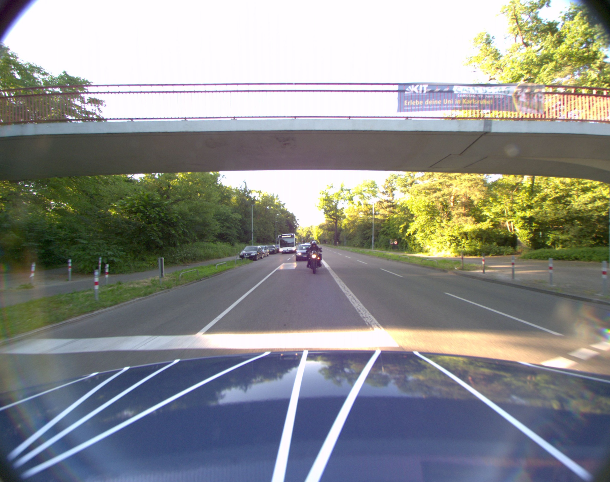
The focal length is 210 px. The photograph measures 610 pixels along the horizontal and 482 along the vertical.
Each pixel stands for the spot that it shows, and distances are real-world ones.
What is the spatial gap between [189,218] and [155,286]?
30.9 ft

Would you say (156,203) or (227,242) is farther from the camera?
(227,242)

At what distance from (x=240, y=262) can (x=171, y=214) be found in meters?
6.10

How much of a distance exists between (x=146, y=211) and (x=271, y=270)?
30.2 feet

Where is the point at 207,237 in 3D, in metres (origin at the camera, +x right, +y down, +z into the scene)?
(-8.48, -0.49, 18.44)

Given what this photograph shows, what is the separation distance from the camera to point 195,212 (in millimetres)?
17035

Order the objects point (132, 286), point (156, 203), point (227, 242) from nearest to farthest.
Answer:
point (132, 286)
point (156, 203)
point (227, 242)

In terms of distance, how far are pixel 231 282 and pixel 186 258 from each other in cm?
997

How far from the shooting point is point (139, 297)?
695 cm

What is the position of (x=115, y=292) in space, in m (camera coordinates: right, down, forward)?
(-6.80, 1.74, 7.65)

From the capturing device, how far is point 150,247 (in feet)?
44.0

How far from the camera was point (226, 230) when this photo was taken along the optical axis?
103 ft

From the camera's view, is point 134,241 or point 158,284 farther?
point 134,241

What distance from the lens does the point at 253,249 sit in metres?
22.0

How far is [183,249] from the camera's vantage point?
55.8 feet

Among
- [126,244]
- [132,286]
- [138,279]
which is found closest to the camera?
[132,286]

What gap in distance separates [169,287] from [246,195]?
3978 cm

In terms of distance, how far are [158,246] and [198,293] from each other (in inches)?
314

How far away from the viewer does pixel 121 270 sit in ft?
37.6

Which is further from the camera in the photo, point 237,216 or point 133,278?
point 237,216

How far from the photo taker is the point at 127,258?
39.1 ft

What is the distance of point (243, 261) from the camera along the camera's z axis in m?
18.4

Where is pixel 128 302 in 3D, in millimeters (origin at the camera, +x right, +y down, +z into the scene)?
(-5343, 1772, 6434)
